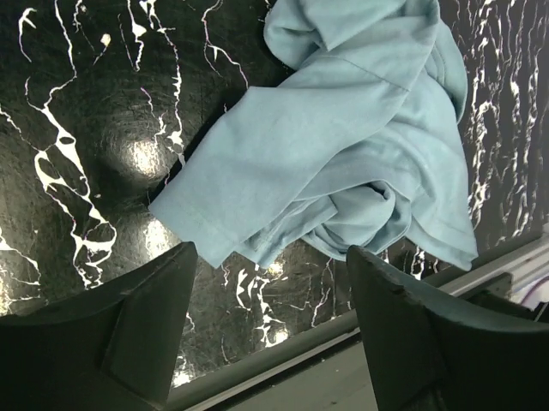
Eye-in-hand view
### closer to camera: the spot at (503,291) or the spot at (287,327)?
spot at (287,327)

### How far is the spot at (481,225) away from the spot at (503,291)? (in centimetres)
14.4

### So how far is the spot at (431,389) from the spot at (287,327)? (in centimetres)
25.8

